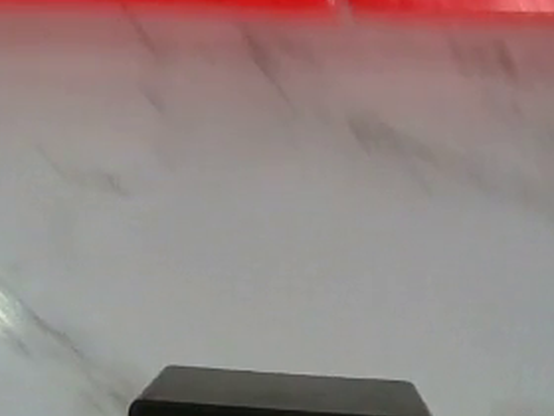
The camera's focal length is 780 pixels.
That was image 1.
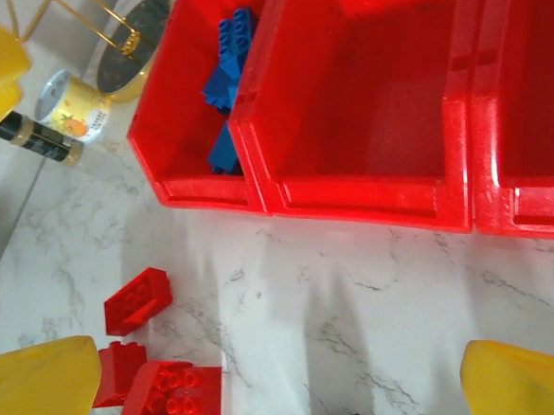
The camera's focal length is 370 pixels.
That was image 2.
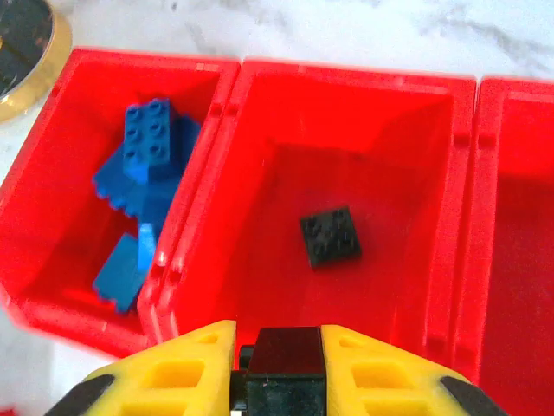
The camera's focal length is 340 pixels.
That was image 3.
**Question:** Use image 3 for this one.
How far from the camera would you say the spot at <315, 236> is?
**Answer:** About 208 mm.

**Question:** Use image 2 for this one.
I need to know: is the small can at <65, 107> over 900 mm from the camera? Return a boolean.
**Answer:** False

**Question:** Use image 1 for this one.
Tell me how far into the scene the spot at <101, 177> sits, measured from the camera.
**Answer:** About 187 mm.

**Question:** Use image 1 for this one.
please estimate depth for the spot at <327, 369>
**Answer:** About 169 mm.

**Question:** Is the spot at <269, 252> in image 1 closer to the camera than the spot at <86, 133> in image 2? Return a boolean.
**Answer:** True

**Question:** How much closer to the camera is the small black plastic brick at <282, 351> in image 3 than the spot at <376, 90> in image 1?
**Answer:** 102 mm.

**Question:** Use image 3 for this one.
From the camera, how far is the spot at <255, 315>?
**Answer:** About 217 mm.

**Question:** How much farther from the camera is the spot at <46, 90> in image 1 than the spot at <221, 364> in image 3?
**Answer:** 125 mm.

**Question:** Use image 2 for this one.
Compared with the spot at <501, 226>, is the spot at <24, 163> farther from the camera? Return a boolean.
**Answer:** True

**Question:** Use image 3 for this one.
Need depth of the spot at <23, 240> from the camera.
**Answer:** About 204 mm.

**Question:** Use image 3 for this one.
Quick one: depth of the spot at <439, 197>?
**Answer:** About 149 mm.

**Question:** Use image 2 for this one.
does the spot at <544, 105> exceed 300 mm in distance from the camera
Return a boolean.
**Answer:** False

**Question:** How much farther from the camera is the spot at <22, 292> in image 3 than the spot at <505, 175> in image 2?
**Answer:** 54 mm.

